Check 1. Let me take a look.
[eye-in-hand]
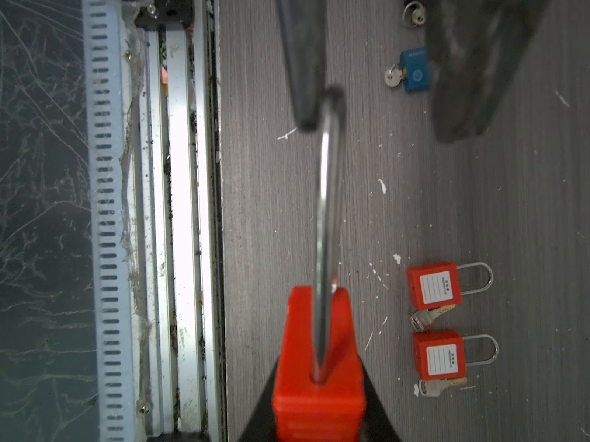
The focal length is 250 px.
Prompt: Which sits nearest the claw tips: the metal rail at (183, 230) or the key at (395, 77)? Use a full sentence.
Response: When the metal rail at (183, 230) and the key at (395, 77) are compared by distance to the fingertips, the closer is the metal rail.

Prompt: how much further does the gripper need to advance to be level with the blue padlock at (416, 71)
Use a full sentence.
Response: To be level with the blue padlock at (416, 71), the gripper must still advance 9.1in.

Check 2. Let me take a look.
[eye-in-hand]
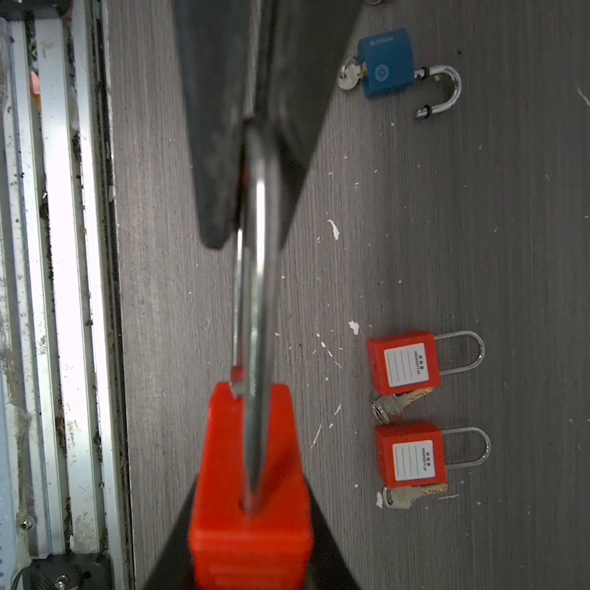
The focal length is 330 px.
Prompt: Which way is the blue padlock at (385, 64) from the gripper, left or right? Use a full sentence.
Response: With respect to the fingers, the blue padlock at (385, 64) is located on the right.

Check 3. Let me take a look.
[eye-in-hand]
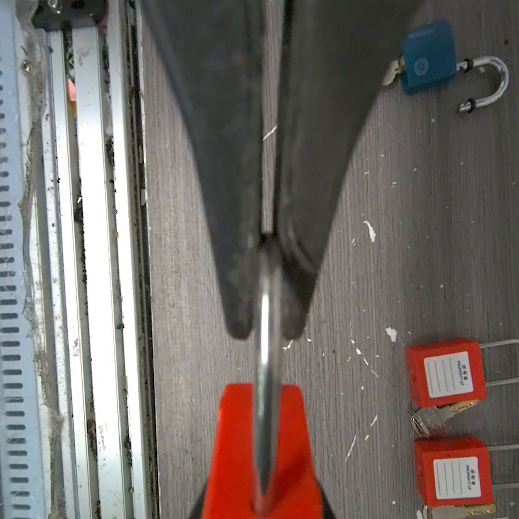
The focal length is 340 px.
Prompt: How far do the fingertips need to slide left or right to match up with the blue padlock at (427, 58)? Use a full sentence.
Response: Lining my fingers up with the blue padlock at (427, 58) takes a sideways move of 4.7in to the right.

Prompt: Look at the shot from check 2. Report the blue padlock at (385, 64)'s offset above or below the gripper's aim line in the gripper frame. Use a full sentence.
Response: In the gripper's frame, the blue padlock at (385, 64) sits relative to its pointing line, up or down, at 4.8in up.

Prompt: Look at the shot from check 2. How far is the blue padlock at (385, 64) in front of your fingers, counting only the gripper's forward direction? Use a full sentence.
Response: Looking down the gripper's axis, the fingertips are behind the blue padlock at (385, 64) by 9.0in.

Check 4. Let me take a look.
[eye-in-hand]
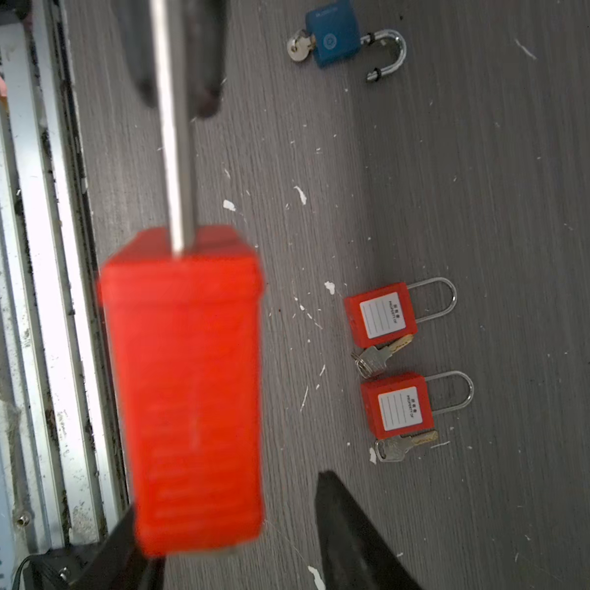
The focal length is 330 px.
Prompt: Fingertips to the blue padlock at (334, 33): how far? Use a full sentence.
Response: The blue padlock at (334, 33) sits 11.9in from the gripper's fingertips.

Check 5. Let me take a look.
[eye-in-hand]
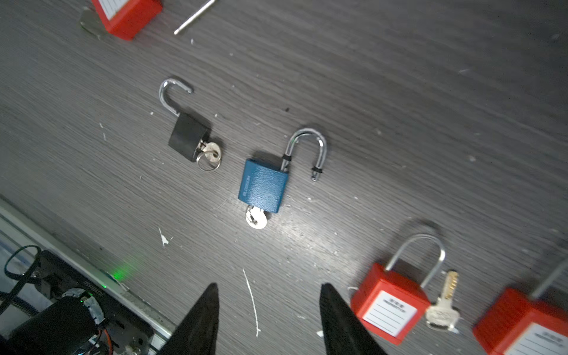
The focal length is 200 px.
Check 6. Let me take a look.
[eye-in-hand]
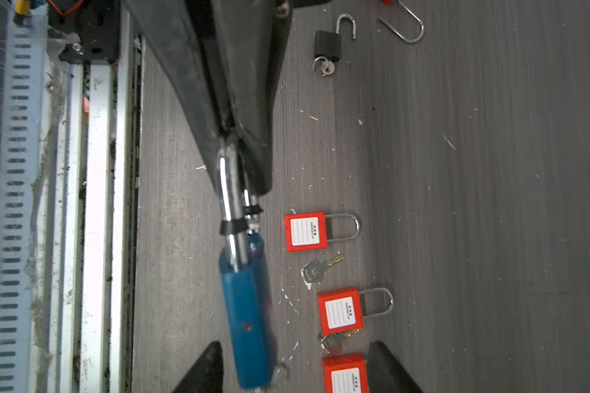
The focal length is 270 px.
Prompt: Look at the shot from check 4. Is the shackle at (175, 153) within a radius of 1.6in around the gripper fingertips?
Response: Nope

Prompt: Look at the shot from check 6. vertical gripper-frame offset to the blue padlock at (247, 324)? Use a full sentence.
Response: The TCP, moving up or down in the tool frame to center on the blue padlock at (247, 324), needs to go 1.0in up.

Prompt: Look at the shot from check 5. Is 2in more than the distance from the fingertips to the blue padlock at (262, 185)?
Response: Nope

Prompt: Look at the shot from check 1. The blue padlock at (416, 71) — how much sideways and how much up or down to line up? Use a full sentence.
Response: Aligning the claw with the blue padlock at (416, 71) in the gripper's own frame takes 4.1in to the right and 4.1in up.

